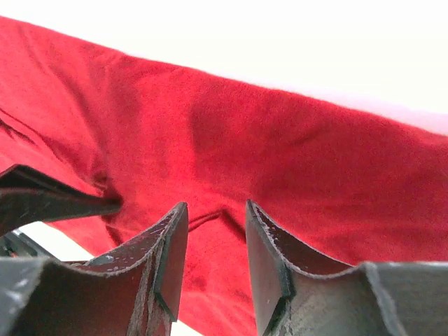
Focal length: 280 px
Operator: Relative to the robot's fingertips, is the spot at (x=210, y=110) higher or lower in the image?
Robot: Higher.
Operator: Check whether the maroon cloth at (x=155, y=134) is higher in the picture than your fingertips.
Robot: Yes.
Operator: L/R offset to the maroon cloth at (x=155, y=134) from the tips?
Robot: Left by 1.6 inches.
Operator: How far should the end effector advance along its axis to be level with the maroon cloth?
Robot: ~2.0 inches.
